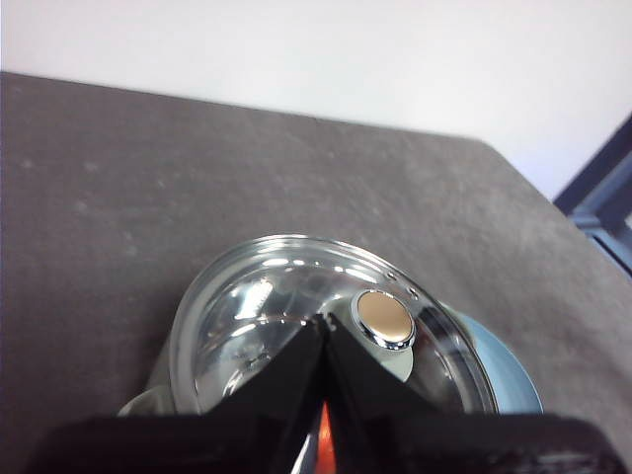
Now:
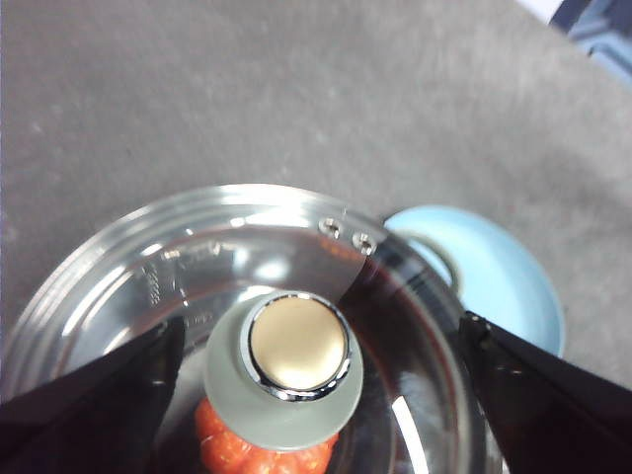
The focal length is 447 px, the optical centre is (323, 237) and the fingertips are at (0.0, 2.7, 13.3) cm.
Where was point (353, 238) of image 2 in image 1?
[406, 287]
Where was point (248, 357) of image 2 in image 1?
[357, 317]
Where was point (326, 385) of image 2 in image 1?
[404, 343]
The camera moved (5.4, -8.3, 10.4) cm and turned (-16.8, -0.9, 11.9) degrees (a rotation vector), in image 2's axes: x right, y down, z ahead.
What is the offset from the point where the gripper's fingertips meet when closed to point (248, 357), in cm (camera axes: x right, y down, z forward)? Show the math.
In image 1: (357, 317)
Lens distortion: small
Corrected for the turn = (357, 317) rotated by (16.8, 0.9, -11.9) degrees = (366, 176)
Parallax in y = 176 - 357 = -181 px
Pixels from centre = 176 - 237 = -61 px
Depth = (focal length * move down - pixels from centre * move ahead) / parallax = (447 * (-8.3) - (-61) * 10.4) / (-181) = (-3710.1 - (-634.4)) / (-181) = -3075.7 / (-181) = 17.0 cm
Right of the camera = (x - centre x) * depth / focal length = (248 - 323) * 17.0 / 447 = -2.9 cm
Down from the camera = (y - centre y) * depth / focal length = (357 - 237) * 17.0 / 447 = 4.6 cm
From the fingertips = (right, down, depth) - fingertips = (-2.9, 4.6, 17.0) - (0.0, 2.7, 13.3) = (-2.9, 1.9, 3.7) cm
If I closed now, would that point be between the fingertips? no
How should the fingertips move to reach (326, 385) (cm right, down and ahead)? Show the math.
In image 1: (404, 343)
Lens distortion: small
Corrected for the turn = (404, 343) rotated by (16.8, 0.9, -11.9) degrees = (416, 192)
Parallax in y = 192 - 385 = -193 px
Pixels from centre = 192 - 237 = -45 px
Depth = (focal length * move down - pixels from centre * move ahead) / parallax = (447 * (-8.3) - (-45) * 10.4) / (-193) = (-3710.1 - (-468)) / (-193) = -3242.1 / (-193) = 16.8 cm
Right of the camera = (x - centre x) * depth / focal length = (326 - 323) * 16.8 / 447 = 0.1 cm
Down from the camera = (y - centre y) * depth / focal length = (385 - 237) * 16.8 / 447 = 5.6 cm
From the fingertips = (right, down, depth) - fingertips = (0.1, 5.6, 16.8) - (0.0, 2.7, 13.3) = (0.1, 2.9, 3.5) cm
If I closed now, would that point be between the fingertips? no
